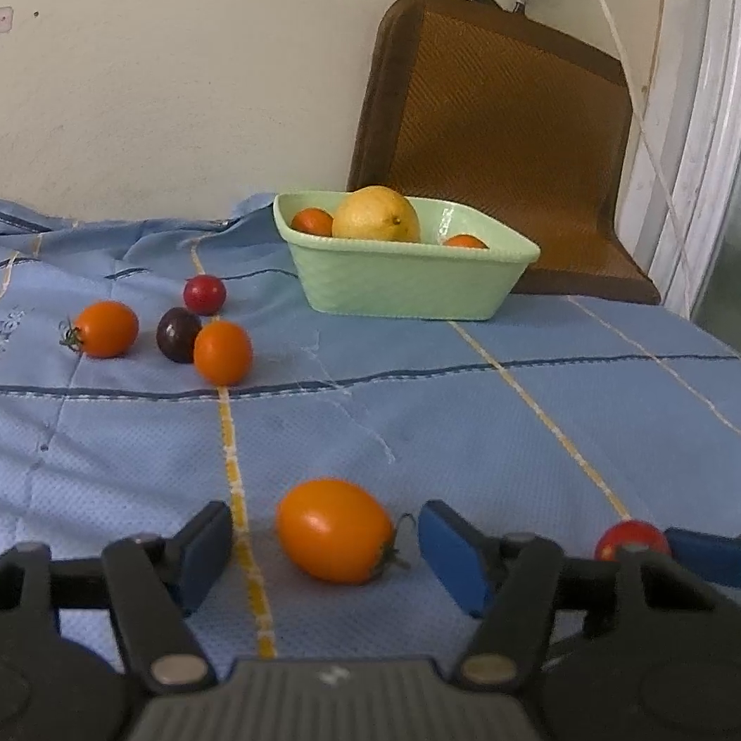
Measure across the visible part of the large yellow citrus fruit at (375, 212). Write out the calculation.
True size ≈ 6.0 cm
Endpoints: (335, 210), (417, 215)
Size in the image = √((417 - 335)² + (215 - 210)²) = 82 px
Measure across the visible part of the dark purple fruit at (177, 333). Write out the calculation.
True size ≈ 2.6 cm
Endpoints: (170, 360), (184, 308)
Size in the image = √((184 - 170)² + (360 - 308)²) = 54 px
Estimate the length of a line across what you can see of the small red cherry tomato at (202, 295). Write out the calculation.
True size ≈ 2.6 cm
Endpoints: (183, 295), (226, 295)
Size in the image = 226 - 183 = 43 px
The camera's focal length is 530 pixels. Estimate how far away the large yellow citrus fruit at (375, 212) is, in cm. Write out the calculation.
Distance from the camera = focal length × true size / size in the image = 530 × 6.0 / 82 = 38.8 cm
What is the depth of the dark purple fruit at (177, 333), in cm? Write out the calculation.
Distance from the camera = focal length × true size / size in the image = 530 × 2.6 / 54 = 25.5 cm
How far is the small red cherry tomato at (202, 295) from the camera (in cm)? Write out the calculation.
Distance from the camera = focal length × true size / size in the image = 530 × 2.6 / 43 = 32.0 cm
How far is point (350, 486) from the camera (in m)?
0.15
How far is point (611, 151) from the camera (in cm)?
54.3
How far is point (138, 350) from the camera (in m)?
0.26
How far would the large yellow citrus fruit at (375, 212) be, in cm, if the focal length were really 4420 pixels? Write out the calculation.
Distance from the camera = focal length × true size / size in the image = 4420 × 6.0 / 82 = 323.4 cm
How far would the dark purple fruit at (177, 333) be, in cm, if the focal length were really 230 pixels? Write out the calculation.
Distance from the camera = focal length × true size / size in the image = 230 × 2.6 / 54 = 11.1 cm
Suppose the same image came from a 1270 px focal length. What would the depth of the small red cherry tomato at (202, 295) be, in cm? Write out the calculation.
Distance from the camera = focal length × true size / size in the image = 1270 × 2.6 / 43 = 76.8 cm
